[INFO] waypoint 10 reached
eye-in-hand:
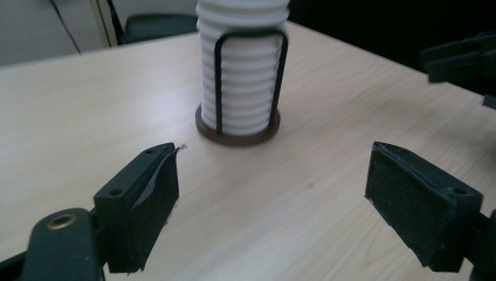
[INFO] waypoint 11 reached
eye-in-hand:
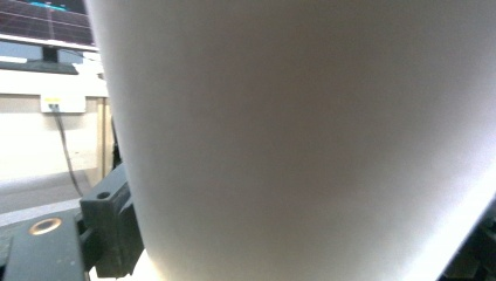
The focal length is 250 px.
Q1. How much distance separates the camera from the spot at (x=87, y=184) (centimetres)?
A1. 150.4

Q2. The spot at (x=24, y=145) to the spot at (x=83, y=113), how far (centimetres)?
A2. 29.3

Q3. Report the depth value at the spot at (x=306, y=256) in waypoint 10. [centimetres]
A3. 20.2

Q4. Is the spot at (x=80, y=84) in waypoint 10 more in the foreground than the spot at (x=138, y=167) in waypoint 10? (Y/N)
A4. N.

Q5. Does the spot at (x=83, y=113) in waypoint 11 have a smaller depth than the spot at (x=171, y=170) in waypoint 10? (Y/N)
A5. N.

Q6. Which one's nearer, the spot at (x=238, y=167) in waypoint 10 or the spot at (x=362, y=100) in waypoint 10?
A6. spot at (x=238, y=167) in waypoint 10

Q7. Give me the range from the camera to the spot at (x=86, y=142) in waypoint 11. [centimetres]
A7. 136.5

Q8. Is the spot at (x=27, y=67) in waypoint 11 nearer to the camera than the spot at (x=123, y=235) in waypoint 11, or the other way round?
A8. spot at (x=123, y=235) in waypoint 11

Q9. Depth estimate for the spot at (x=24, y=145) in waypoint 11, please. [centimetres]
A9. 119.5

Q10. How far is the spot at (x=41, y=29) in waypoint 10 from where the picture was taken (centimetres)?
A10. 120.5

